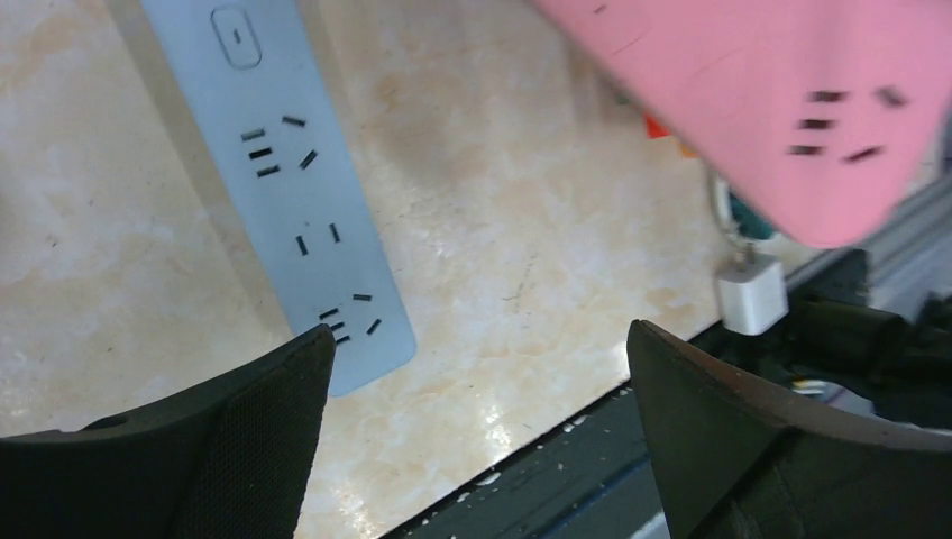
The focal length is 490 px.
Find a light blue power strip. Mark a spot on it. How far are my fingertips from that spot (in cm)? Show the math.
Where the fingertips would meet: at (483, 332), depth: about 14.9 cm
Light blue power strip: at (236, 45), depth: about 15.5 cm
Ahead = object depth - fingertip depth = 15.5 - 14.9 = 0.6 cm
Right of the fingertips: about -8.0 cm
Down from the fingertips: about -9.2 cm
Total distance = sqrt(ahead^2 + right^2 + down^2) = sqrt(0.6^2 + (-8.0)^2 + (-9.2)^2) = 12.2 cm
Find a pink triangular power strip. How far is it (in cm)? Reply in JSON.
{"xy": [798, 84], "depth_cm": 10.8}
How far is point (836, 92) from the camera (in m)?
0.108
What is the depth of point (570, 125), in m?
0.257
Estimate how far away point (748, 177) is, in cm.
12.0
